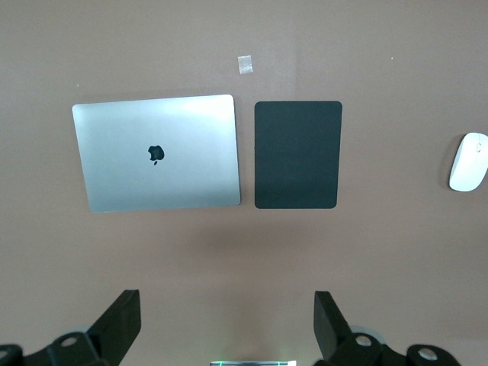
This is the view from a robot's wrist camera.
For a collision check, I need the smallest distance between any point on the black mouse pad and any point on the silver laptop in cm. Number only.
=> 3.1
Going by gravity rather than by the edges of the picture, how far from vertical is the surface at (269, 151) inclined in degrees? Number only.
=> 90
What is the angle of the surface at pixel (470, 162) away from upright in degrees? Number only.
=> 82
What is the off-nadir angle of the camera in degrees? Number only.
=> 12
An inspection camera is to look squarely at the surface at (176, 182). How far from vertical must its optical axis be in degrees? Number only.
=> 1
